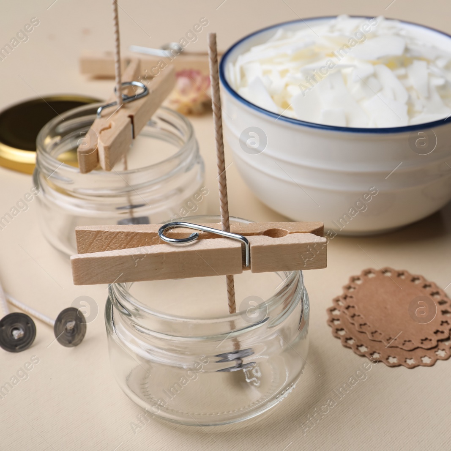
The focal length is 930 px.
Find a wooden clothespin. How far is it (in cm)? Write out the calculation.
Pixel: (202, 244)
Endpoints: (70, 258), (322, 224)
Size in pixels = sqrt((322 - 70)^2 + (258 - 224)^2) = 254 px
Actual size ≈ 7.6 cm
Distance from the camera = focal length * actual size / size in pixels = 930 * 7.6 / 254 = 27.8 cm
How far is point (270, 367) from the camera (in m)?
0.305
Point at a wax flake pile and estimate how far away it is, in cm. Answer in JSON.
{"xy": [356, 74], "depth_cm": 35.5}
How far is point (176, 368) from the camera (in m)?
0.292
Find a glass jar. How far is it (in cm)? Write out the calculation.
Pixel: (209, 344)
Endpoints: (110, 352), (306, 336)
Size in pixels = sqrt((306 - 110)^2 + (352 - 336)^2) = 197 px
Actual size ≈ 6.3 cm
Distance from the camera = focal length * actual size / size in pixels = 930 * 6.3 / 197 = 29.7 cm
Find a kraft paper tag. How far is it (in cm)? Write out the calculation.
Pixel: (384, 348)
Endpoints: (326, 322), (447, 359)
Size in pixels = sqrt((447 - 326)^2 + (359 - 322)^2) = 127 px
Actual size ≈ 4.5 cm
Distance from the camera = focal length * actual size / size in pixels = 930 * 4.5 / 127 = 33.0 cm
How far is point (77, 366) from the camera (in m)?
0.318
